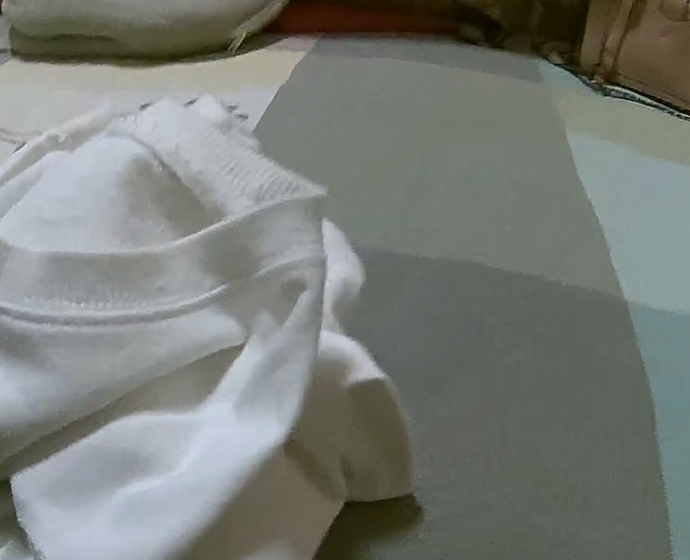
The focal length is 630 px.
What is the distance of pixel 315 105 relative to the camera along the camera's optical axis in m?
0.509

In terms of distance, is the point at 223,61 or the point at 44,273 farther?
the point at 223,61

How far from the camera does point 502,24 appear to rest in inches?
27.54

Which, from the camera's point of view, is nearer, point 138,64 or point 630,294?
point 630,294

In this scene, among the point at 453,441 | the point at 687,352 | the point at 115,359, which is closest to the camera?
the point at 115,359

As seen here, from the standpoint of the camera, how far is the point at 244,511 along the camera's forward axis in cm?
14.3

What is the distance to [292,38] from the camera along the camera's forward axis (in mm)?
678

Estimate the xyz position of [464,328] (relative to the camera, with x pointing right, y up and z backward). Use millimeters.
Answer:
(56, -21, -295)

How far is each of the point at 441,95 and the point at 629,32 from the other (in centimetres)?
29.1

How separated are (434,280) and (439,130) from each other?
0.203 metres

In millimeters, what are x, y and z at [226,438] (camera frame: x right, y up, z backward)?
(-28, -37, -144)

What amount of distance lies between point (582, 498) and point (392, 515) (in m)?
0.077

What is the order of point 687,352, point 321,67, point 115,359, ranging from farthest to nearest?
point 321,67 → point 687,352 → point 115,359

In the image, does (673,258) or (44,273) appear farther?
(673,258)

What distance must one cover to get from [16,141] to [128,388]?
0.403 metres

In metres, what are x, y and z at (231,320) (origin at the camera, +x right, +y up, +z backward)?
(-0.028, -0.010, -0.157)

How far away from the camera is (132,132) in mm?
174

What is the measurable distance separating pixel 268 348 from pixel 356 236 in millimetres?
204

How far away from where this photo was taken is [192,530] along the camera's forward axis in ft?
0.420

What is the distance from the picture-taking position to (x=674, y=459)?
0.242 metres

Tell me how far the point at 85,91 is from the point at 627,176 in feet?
1.542

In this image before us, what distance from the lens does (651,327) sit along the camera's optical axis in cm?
31.1

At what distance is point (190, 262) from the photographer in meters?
0.156
